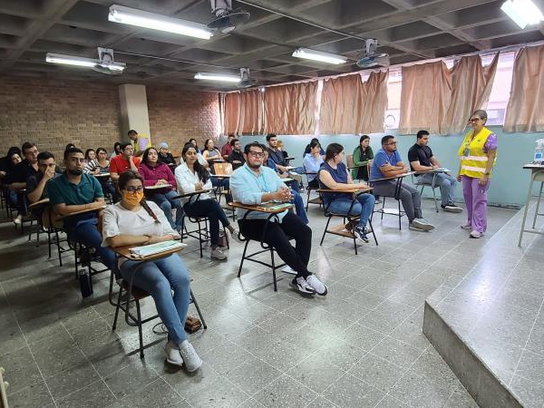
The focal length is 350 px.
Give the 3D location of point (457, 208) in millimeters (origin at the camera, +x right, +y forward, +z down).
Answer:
(3034, 5696, 81)

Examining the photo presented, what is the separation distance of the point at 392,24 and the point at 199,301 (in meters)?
4.02

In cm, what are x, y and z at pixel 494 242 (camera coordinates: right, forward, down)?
(242, 378, 42)

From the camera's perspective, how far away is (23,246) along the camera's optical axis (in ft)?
15.5

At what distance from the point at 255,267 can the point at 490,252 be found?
93.7 inches

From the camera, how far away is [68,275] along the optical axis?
3.68 metres

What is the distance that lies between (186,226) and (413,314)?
3.84m

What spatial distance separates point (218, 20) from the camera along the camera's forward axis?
354 cm

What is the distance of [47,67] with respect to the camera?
22.6 feet

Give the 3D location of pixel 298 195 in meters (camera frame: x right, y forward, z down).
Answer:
(0.33, 4.29, -0.11)

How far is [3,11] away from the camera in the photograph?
12.4 ft

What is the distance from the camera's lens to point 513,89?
5.55 meters

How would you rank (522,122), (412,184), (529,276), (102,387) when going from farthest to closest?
(412,184) → (522,122) → (529,276) → (102,387)

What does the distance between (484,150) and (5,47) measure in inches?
264

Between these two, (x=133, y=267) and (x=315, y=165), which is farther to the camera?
(x=315, y=165)

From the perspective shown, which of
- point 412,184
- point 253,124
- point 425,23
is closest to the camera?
point 425,23

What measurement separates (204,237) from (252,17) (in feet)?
9.38

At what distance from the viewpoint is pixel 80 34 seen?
199 inches

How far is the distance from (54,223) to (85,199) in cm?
43

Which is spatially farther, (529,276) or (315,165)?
(315,165)

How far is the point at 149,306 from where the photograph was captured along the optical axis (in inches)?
115

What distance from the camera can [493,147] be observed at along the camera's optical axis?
4002 mm

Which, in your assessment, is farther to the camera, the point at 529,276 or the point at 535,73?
the point at 535,73
